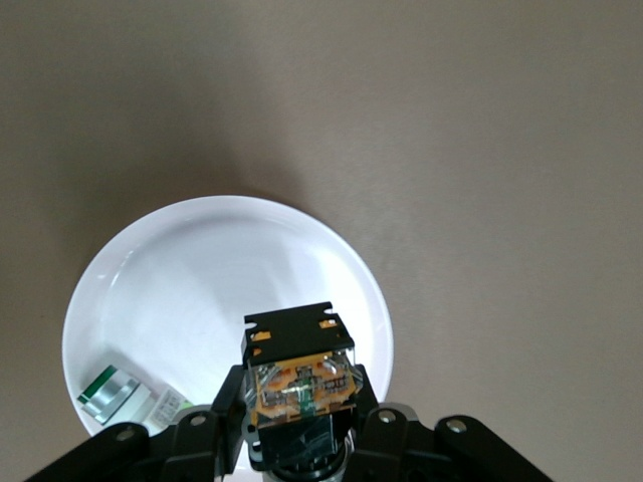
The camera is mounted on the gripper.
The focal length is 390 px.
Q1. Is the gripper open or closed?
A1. The gripper looks open, with its black arms spread out to either side.

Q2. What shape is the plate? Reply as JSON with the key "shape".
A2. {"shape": "round"}

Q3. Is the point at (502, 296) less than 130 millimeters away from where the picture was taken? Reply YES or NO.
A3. NO.

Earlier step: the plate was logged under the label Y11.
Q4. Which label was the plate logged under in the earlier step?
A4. The plate was logged under the label Y11.

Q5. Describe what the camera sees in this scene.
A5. A round white plate sits on a plain grey-brown surface, with a small container that has a silver and green cap lying near its lower left edge. Black gripper parts and a device with a visible circuit board cover the bottom of the view. A soft shadow falls on the surface above the plate.

